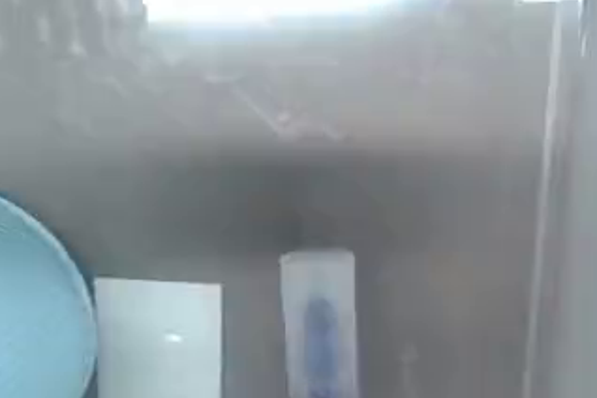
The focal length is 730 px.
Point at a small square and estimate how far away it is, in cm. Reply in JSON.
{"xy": [156, 327], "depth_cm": 20.7}
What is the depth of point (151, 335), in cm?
20.7
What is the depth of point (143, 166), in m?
0.195
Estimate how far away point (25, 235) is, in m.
0.188
